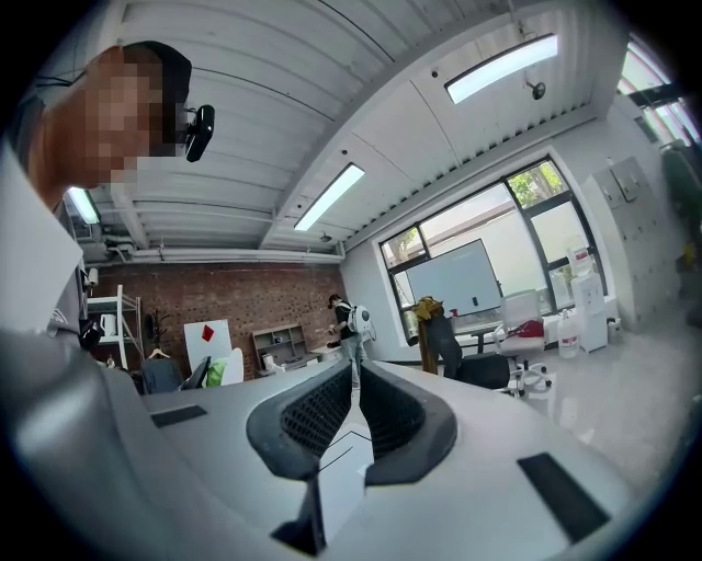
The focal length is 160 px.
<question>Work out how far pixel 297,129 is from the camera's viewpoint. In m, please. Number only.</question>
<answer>1.13</answer>
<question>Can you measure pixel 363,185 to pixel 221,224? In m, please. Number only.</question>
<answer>2.09</answer>
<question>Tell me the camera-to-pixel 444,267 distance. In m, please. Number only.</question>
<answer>2.05</answer>
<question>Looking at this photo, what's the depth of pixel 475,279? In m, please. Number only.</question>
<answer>1.77</answer>
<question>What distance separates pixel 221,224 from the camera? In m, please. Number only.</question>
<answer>1.93</answer>
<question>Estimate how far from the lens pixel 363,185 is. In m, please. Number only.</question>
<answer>2.09</answer>
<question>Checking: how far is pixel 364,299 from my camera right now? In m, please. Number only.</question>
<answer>3.48</answer>
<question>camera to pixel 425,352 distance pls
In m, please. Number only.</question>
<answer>1.42</answer>
